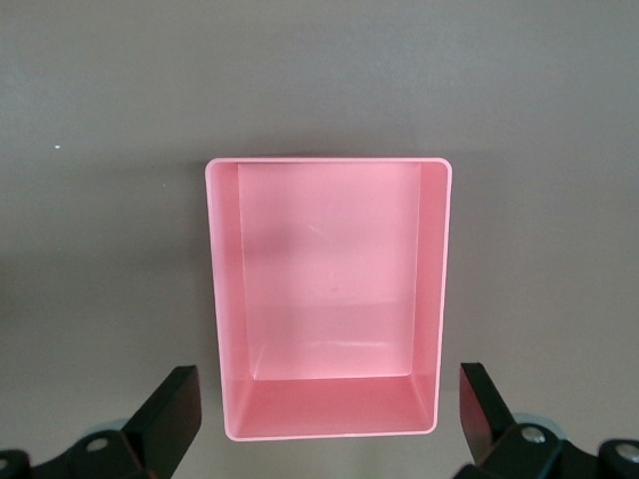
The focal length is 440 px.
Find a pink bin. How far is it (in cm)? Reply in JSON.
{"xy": [329, 246], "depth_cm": 55.3}
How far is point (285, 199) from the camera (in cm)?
53.6
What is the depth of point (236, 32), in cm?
48.4
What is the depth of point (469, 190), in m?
0.54
